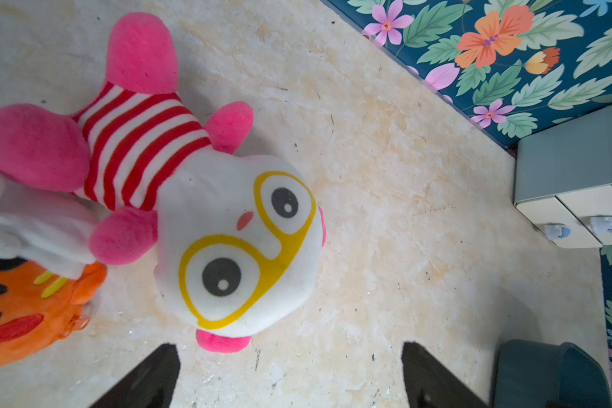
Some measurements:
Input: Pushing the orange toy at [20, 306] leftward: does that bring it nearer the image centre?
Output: no
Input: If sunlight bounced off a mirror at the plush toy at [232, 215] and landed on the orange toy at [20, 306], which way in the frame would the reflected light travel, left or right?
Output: left
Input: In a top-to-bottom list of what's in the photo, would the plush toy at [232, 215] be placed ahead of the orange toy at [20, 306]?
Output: yes
